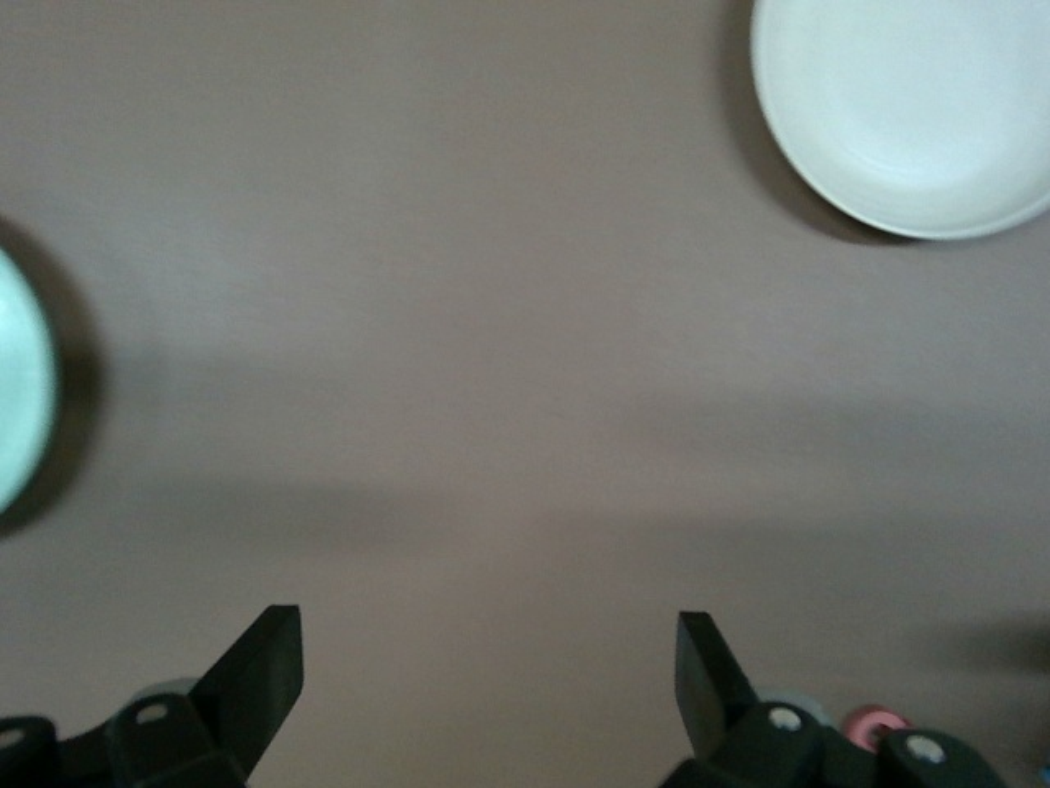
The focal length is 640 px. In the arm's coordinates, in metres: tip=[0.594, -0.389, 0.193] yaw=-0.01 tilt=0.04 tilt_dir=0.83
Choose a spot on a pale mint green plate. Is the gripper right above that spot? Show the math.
Pale mint green plate: at (27, 345)
Where the gripper would land: (503, 490)
Offset right in the picture ~ -0.256 m
Offset up in the picture ~ 0.088 m
Picture right, in the arm's axes = (cos(yaw), sin(yaw)) = (cos(-0.01), sin(-0.01)) = (1.000, -0.010)
Picture up, in the arm's axes = (-sin(yaw), cos(yaw)) = (0.010, 1.000)
Move = offset right * picture right + offset up * picture up = -0.256 * (1.000, -0.010) + 0.088 * (0.010, 1.000) = (-0.255, 0.091) m
Target = tip + move = (0.594, -0.389) + (-0.255, 0.091) = (0.339, -0.298) m
Distance to move = sqrt((-0.255)**2 + 0.091**2) = 0.271 m
Lined up (within 0.02 m)? 0.271 >= 0.02, so no
